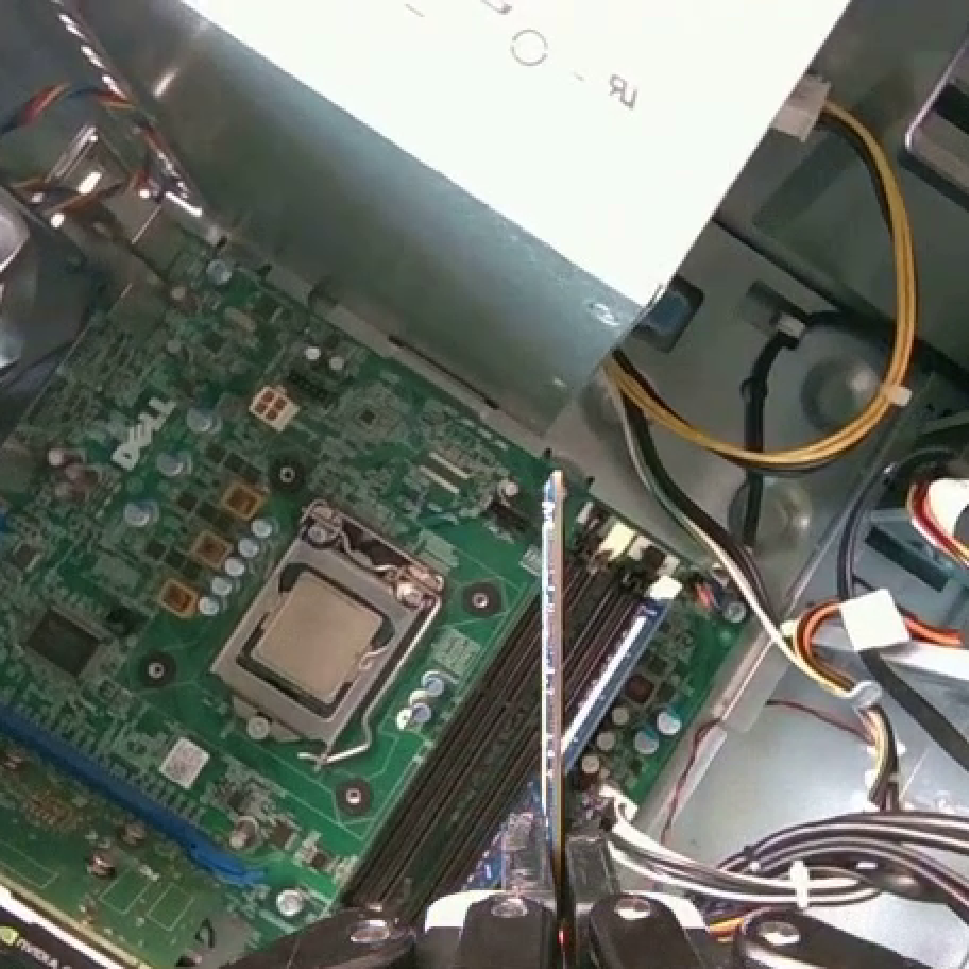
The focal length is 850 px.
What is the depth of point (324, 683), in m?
0.267
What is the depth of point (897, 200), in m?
0.215
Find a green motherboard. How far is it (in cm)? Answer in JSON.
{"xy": [215, 434], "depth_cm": 27.4}
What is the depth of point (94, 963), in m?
0.196
